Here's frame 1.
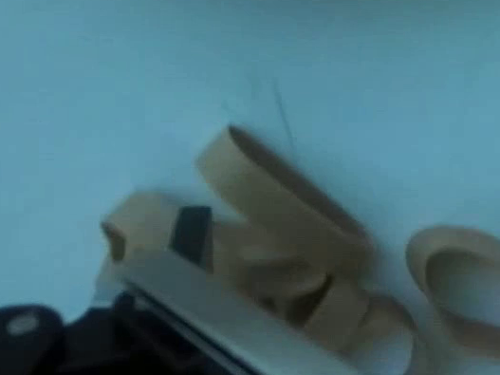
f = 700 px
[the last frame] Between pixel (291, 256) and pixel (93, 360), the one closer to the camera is pixel (93, 360).
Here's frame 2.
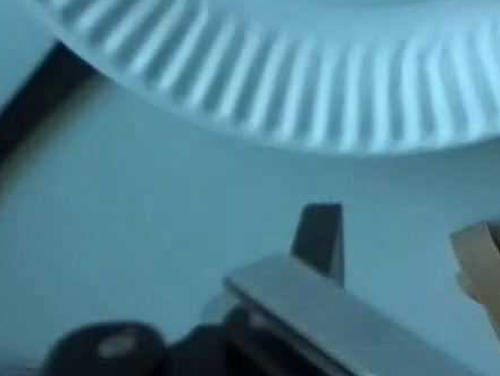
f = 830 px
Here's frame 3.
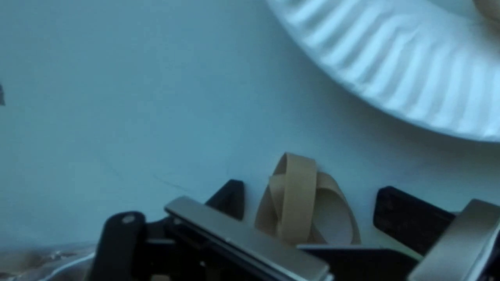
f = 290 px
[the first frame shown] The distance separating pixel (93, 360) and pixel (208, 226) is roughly four centimetres.
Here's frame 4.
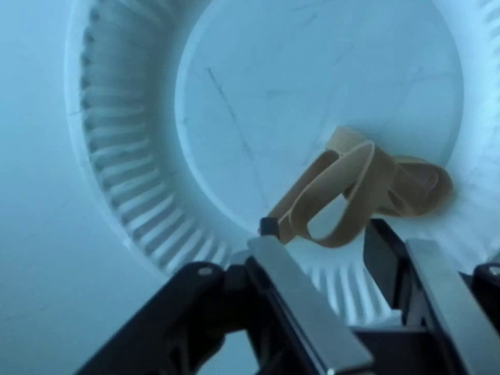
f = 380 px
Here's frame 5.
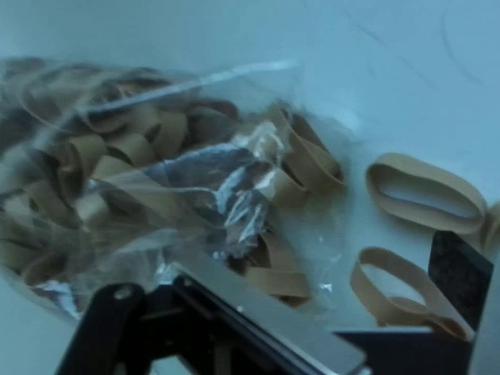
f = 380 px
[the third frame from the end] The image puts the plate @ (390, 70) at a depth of eleven centimetres.
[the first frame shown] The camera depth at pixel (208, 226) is fourteen centimetres.
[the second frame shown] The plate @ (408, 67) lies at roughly twenty-four centimetres from the camera.
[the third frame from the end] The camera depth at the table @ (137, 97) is thirteen centimetres.
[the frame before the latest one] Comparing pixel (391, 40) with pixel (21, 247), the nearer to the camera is pixel (391, 40).
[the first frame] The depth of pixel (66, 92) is eighteen centimetres.
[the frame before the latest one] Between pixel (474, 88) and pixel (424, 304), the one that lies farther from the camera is pixel (474, 88).
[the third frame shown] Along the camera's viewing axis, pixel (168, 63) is twelve centimetres out.
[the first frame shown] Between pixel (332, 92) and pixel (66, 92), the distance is seven centimetres.
